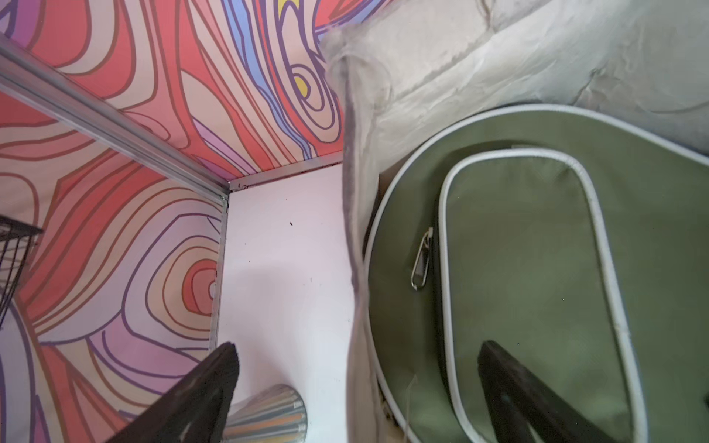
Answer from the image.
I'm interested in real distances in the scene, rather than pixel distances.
> what is distance between point (212, 62) and point (592, 270)
15.7 in
> depth of point (167, 257)
15.8 in
> Give me the range from the camera to point (212, 62).
11.9 in
> I'd like the distance from the camera to point (135, 191).
14.6 in
> distance from point (102, 278) to point (489, 78)?
18.0 in
> Looking from the camera, how much further away is point (585, 58) than point (489, 78)?
1.1 in
